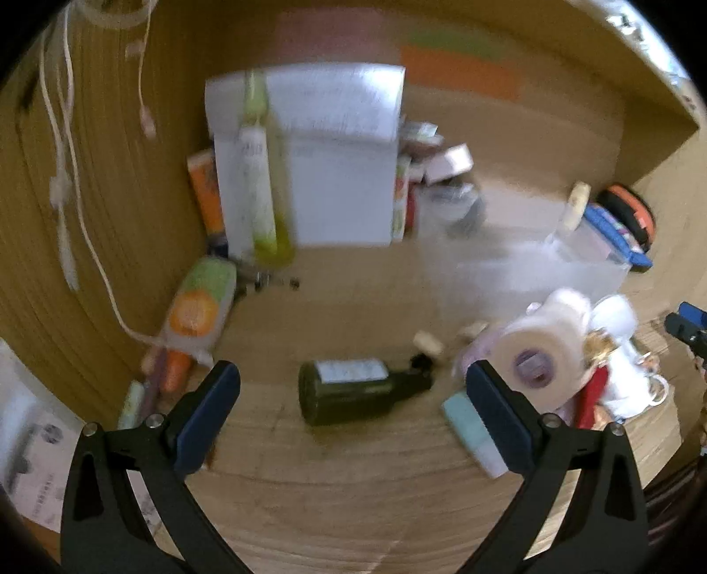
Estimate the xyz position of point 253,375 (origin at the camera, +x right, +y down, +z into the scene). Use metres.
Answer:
(-0.081, 0.071, 0.201)

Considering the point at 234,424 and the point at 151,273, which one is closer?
the point at 234,424

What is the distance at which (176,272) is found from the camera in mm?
238

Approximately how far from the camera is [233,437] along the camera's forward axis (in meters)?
0.16

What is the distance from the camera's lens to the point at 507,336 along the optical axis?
0.479 ft

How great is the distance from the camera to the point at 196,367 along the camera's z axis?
7.74 inches

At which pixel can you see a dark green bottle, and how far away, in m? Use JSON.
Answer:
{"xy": [354, 390], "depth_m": 0.151}

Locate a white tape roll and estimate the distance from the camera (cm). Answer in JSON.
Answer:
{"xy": [537, 349], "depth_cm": 13.3}

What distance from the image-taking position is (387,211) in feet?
1.06

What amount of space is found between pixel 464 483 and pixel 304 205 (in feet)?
1.05

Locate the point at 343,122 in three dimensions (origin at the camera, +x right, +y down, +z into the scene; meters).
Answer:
(-0.010, -0.153, 0.219)

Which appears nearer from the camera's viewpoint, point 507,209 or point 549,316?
point 549,316

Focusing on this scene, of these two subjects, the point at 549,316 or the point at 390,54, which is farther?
the point at 390,54

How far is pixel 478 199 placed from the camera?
1.062 feet

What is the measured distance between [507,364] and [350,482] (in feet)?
0.41

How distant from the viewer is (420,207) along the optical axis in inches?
13.13

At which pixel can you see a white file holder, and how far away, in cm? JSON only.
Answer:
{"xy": [309, 159], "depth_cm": 28.0}

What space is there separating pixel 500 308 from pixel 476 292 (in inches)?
1.30

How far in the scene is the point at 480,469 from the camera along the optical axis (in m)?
0.14

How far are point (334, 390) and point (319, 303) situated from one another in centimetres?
12.9
